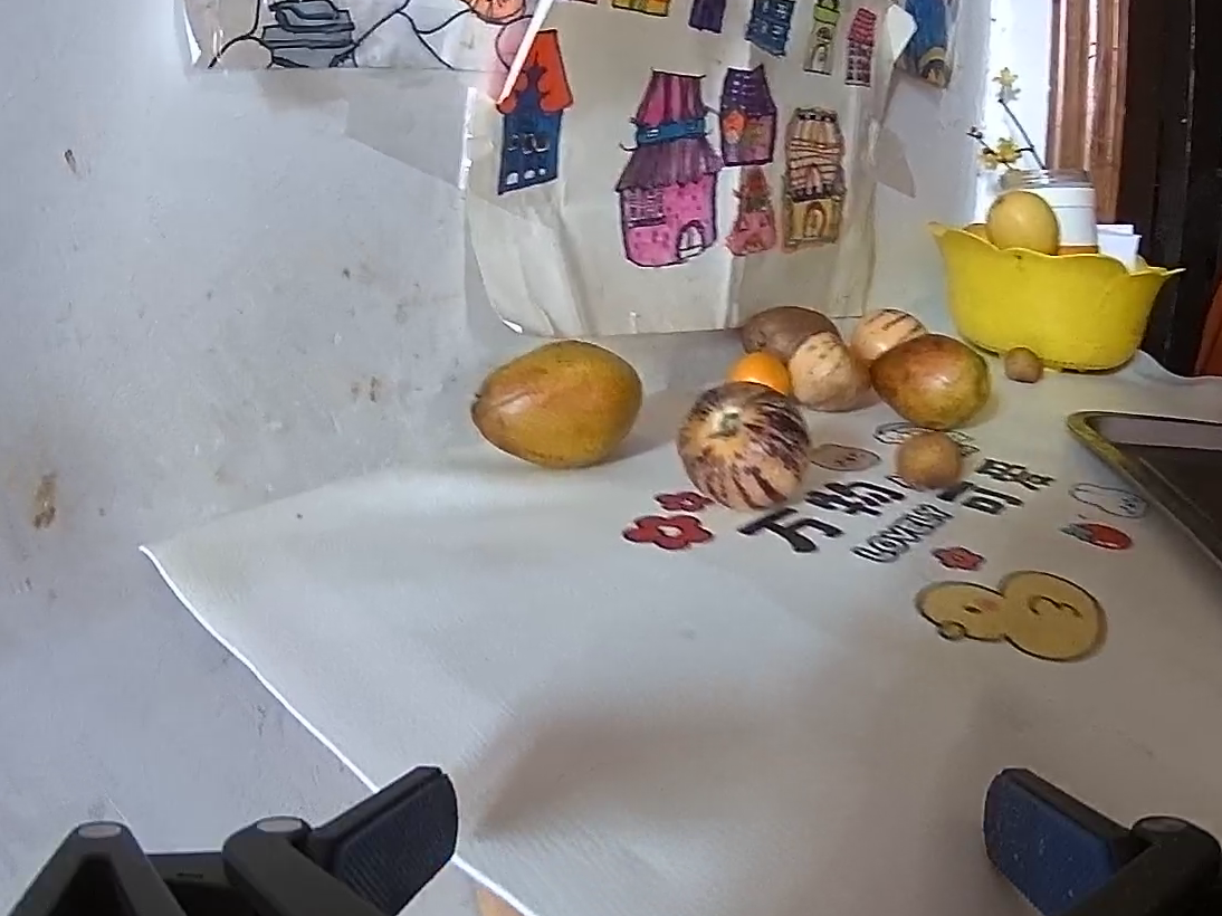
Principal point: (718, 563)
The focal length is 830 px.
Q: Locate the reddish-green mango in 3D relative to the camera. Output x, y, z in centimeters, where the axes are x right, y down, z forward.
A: (10.9, -9.9, 41.7)
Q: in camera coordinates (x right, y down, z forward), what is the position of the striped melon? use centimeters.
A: (0.9, -4.5, 29.3)
